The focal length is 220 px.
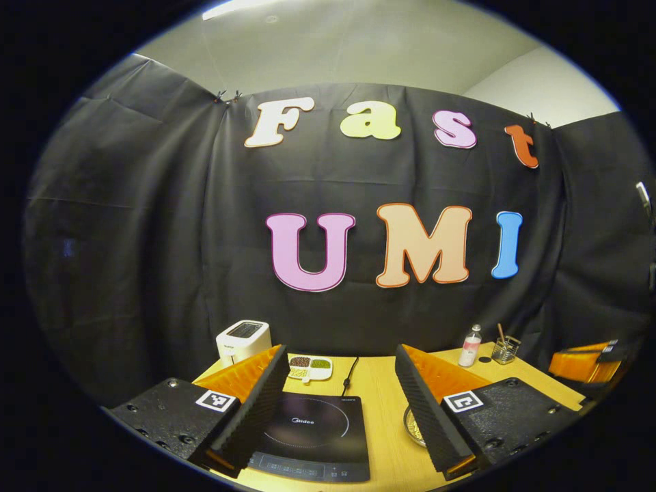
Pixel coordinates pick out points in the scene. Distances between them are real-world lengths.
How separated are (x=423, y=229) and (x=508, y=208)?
427 mm

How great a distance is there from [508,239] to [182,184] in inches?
51.49

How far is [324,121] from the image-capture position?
2.374 ft

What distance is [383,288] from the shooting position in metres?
0.715

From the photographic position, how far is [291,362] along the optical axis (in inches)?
26.17

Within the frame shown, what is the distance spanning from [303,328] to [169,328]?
0.526 metres

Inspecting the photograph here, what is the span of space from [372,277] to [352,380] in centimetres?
40.4

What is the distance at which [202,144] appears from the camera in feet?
2.444

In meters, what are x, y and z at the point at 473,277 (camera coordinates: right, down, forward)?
(0.550, 0.135, 0.686)

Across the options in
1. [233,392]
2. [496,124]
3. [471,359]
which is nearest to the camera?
[233,392]

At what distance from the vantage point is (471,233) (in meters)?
0.675

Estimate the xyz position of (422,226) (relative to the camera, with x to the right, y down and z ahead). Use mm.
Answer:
(316, -76, 680)

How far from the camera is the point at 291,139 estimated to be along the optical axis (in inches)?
29.15

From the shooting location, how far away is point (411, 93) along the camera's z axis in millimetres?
680

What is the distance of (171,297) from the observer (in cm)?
63.2

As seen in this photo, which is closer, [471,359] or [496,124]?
[471,359]

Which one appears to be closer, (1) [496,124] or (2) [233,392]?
(2) [233,392]

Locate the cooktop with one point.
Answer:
(313, 438)
